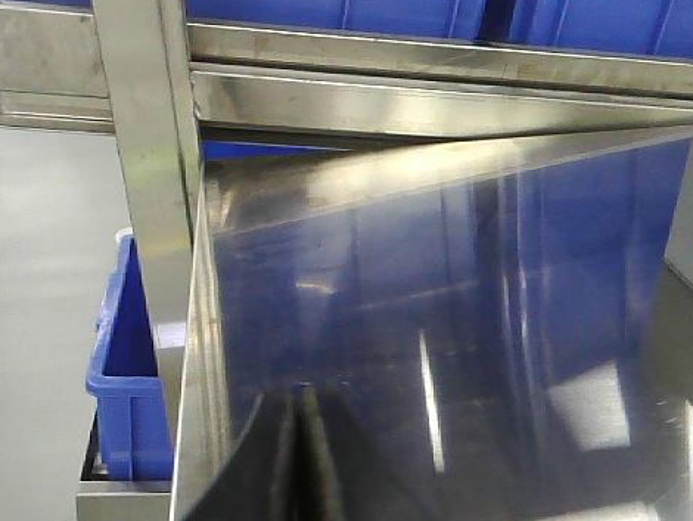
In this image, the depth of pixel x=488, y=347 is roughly 37.9 centimetres.
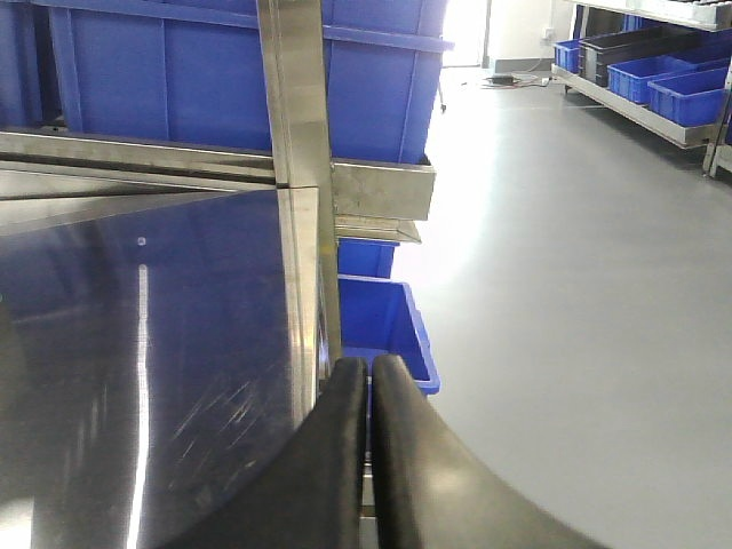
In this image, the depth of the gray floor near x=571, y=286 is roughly 197.1 centimetres.
